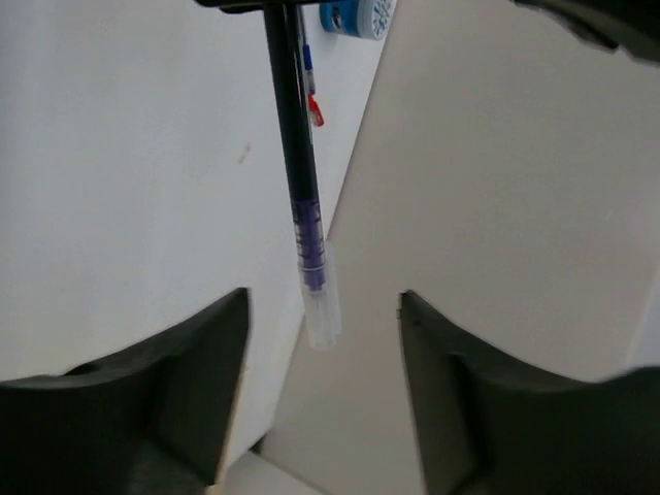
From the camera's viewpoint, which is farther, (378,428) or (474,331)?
(378,428)

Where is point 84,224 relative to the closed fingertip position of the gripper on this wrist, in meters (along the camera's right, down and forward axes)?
(-0.191, -0.035, 0.160)

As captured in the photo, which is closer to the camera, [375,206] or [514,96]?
[514,96]

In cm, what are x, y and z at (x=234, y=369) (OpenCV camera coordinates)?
(-3.3, 3.9, 12.6)

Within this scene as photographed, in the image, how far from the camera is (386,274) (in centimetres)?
73.0

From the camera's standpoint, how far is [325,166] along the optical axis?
25.71 inches

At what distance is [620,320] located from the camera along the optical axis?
1.922ft

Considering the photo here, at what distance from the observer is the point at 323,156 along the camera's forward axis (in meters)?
0.64

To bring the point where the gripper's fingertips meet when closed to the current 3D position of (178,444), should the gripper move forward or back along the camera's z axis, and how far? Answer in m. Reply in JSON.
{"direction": "back", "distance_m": 0.066}

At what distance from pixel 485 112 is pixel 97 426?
26.97 inches

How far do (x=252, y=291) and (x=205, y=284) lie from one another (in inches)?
4.49

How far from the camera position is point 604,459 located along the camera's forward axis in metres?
0.04

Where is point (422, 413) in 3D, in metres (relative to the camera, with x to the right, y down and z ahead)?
(0.021, 0.043, 0.103)

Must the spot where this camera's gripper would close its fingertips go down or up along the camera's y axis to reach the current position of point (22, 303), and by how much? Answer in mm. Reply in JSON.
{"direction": "down", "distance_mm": 23}

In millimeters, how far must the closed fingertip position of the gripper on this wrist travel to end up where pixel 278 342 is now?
611

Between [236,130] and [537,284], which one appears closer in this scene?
[236,130]

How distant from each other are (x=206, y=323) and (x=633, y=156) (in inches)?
25.96

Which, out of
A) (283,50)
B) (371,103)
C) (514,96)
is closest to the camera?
(283,50)

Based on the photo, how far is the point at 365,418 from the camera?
76.7cm

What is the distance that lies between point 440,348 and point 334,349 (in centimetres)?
71.8

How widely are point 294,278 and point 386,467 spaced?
401mm

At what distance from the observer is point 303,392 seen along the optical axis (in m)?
0.82

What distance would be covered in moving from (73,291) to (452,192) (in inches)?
21.52

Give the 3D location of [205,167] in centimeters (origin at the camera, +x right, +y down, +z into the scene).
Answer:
(-13.5, -7.8, 40.8)

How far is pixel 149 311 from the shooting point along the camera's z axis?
40.5 cm

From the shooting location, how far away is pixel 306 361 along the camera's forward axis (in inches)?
31.94

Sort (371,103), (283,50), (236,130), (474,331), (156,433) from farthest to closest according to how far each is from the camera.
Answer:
(371,103)
(474,331)
(236,130)
(283,50)
(156,433)
